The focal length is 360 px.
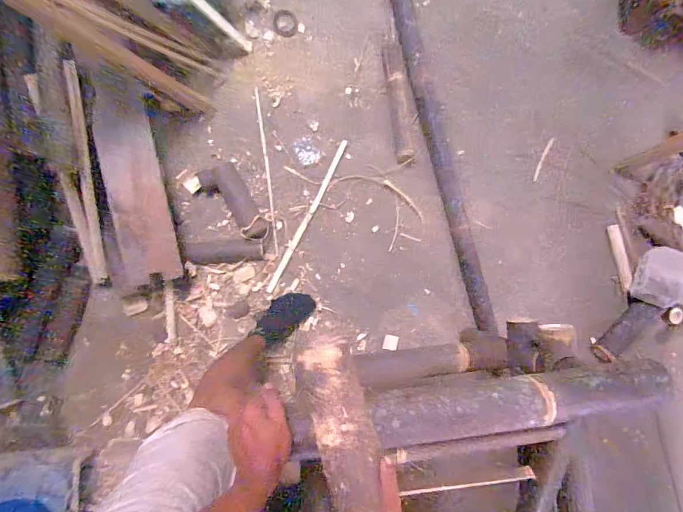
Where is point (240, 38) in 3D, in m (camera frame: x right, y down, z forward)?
(-0.311, -0.678, 1.159)

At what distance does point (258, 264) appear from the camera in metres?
1.135

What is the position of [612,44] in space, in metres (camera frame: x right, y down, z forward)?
(0.961, -0.747, 1.230)

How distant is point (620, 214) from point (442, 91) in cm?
75.9

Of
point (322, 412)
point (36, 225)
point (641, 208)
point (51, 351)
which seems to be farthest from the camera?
point (641, 208)

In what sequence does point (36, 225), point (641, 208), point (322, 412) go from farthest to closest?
1. point (641, 208)
2. point (36, 225)
3. point (322, 412)

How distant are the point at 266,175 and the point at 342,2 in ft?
2.042

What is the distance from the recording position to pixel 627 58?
47.61 inches

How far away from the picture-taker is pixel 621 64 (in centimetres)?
123.3

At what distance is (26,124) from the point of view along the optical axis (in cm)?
89.2

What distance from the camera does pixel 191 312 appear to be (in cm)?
109.1

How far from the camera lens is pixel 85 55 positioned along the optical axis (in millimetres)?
936

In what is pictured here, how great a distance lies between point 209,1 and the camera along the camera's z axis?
3.487 feet

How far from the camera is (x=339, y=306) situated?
1159 mm

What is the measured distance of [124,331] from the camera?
1.088 m

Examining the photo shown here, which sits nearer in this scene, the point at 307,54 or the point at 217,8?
the point at 217,8

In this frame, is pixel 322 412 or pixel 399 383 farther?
pixel 399 383

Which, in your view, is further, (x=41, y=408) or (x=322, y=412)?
(x=41, y=408)

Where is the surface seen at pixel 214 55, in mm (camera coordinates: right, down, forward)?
(-388, -620, 1157)

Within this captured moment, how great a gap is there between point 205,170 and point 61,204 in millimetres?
370

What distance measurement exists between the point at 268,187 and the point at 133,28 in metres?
0.526

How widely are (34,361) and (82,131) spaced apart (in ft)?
2.138

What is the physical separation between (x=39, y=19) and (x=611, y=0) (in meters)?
1.630
